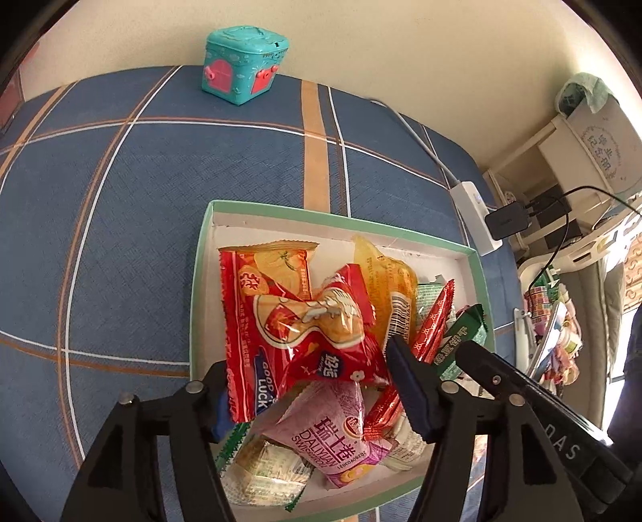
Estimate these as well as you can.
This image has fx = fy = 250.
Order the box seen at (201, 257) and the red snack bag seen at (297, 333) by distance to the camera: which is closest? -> The red snack bag.
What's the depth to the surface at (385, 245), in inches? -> 9.1 inches.
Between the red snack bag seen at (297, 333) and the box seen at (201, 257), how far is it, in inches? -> 3.4 inches.
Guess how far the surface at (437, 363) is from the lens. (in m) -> 0.176 metres.
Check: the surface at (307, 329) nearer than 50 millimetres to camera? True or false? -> False.
